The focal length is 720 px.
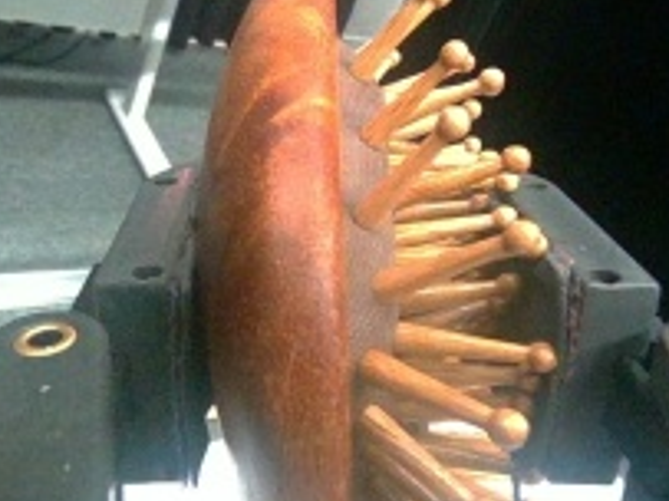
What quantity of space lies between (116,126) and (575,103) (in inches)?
43.11

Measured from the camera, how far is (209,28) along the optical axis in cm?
222.9

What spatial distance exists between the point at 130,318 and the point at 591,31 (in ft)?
4.351

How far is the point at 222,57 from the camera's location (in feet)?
7.682

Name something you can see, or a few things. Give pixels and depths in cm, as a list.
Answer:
- hairbrush (288, 298): 7.3 cm

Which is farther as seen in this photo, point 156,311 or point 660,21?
point 660,21

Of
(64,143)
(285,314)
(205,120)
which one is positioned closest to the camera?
(285,314)

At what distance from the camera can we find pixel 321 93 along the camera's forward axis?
8.1 cm

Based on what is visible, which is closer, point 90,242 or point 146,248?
point 146,248

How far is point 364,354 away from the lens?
0.278 feet

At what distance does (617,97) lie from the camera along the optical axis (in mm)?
1228

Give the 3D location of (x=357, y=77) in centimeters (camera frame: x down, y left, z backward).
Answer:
(-2.7, -0.3, -10.9)

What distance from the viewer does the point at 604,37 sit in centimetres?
123.6

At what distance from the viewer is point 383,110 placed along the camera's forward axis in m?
0.106

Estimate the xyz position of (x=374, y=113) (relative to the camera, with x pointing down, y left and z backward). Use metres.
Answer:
(-0.020, -0.006, -0.105)

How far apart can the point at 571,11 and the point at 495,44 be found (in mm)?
144

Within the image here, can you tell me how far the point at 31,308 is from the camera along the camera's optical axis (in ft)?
4.080
